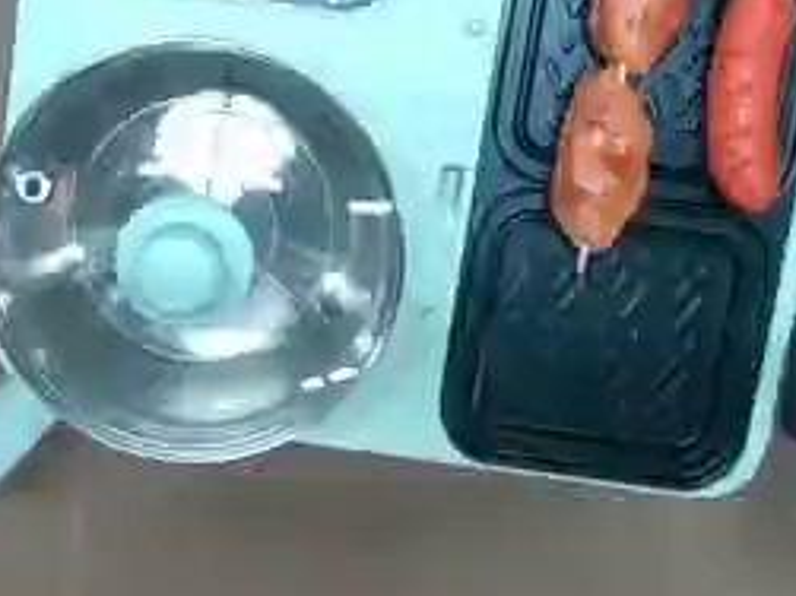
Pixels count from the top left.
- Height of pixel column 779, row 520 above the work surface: 0 centimeters
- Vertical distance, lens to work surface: 59 centimeters
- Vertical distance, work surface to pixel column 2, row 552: 0 centimeters
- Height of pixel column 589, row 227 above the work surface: 8 centimeters
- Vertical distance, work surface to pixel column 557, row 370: 5 centimeters
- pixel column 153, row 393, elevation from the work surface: 15 centimeters
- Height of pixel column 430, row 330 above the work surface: 5 centimeters
